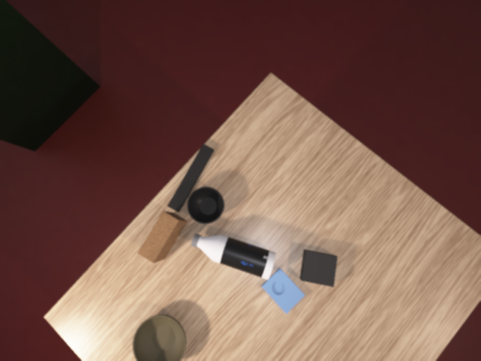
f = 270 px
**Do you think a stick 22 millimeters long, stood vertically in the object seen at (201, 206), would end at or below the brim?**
yes

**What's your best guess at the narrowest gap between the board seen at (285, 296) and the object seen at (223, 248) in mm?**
8 millimeters

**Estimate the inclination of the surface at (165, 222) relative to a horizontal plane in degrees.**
0 deg

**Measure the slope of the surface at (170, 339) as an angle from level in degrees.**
2 deg

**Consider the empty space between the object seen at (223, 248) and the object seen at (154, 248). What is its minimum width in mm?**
38 millimeters

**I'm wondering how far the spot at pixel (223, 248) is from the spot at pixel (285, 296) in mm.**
184 millimeters

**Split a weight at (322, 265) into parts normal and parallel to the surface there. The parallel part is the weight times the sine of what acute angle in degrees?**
0 deg

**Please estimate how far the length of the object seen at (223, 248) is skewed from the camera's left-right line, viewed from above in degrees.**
18 deg

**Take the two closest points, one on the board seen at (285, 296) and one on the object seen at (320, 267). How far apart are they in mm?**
16 millimeters

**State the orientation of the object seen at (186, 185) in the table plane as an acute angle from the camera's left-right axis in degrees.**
62 deg

